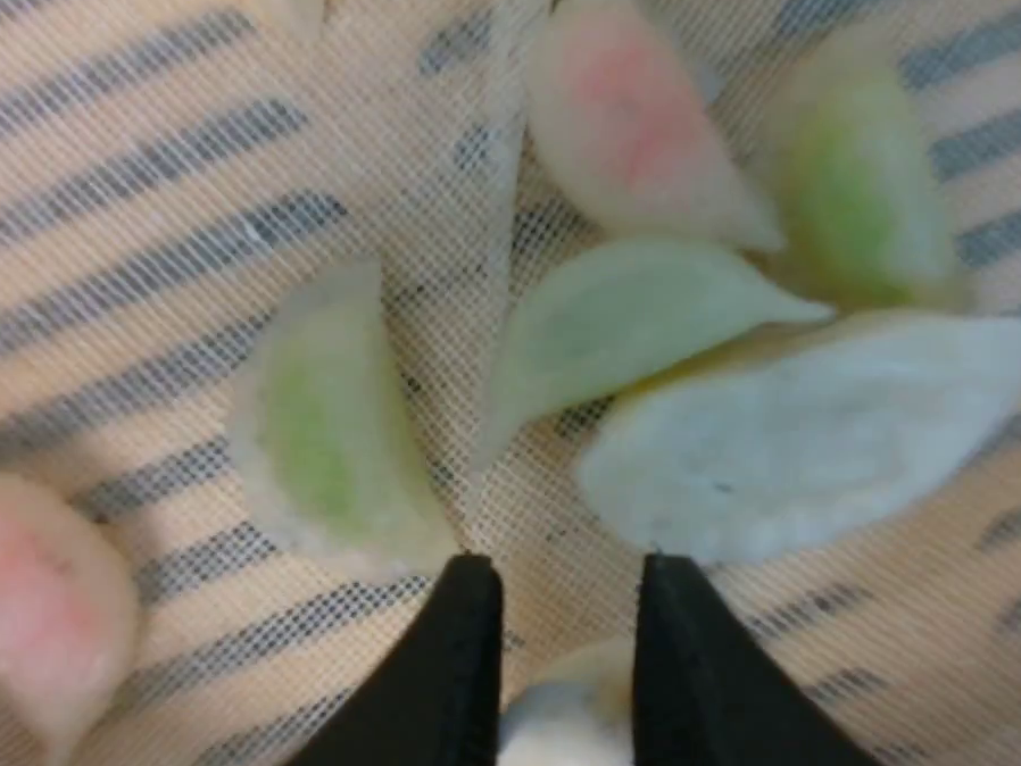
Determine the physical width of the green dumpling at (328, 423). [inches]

1.0 in

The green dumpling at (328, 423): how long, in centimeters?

4.3 cm

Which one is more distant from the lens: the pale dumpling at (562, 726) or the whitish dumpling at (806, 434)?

the whitish dumpling

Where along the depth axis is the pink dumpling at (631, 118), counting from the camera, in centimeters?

13.6 cm

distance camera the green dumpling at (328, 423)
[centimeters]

14.3 cm

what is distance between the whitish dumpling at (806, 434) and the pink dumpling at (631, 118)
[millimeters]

50 mm

